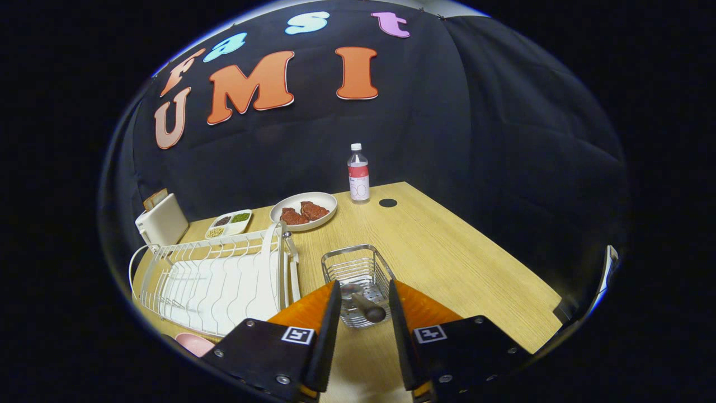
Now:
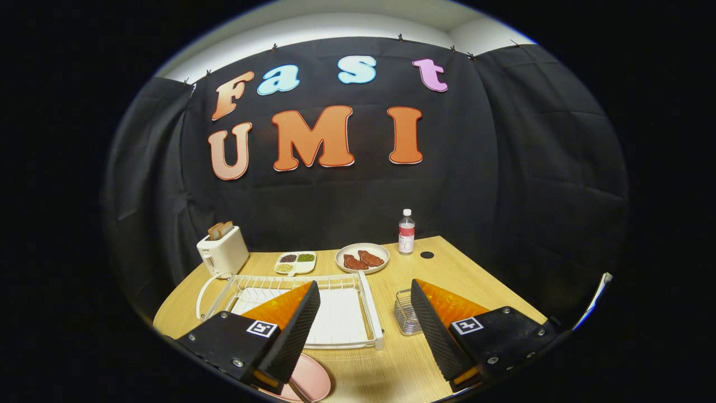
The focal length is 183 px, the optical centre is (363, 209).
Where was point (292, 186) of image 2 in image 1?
[226, 138]
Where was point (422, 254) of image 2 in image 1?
[381, 202]
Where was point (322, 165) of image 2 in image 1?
[257, 110]
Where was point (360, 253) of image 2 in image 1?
[302, 204]
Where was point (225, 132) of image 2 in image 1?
[168, 103]
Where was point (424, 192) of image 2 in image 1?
[383, 131]
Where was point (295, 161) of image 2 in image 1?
[228, 111]
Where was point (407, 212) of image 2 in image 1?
[356, 147]
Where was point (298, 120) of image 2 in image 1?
[235, 71]
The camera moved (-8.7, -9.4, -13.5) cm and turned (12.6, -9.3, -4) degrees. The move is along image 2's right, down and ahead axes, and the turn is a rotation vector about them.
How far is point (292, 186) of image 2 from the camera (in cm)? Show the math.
Same point in image 1: (226, 138)
Lens distortion: too large to triangulate
Estimated depth ≈ 74.8 cm
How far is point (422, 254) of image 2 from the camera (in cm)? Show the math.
Same point in image 1: (381, 202)
Lens distortion: too large to triangulate
Estimated depth ≈ 66.2 cm
